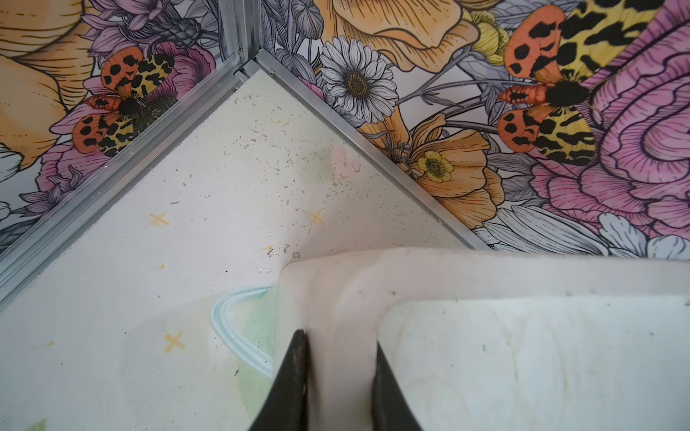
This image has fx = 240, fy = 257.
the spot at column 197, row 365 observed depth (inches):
11
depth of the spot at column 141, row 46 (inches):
10
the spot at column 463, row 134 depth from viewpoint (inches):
12
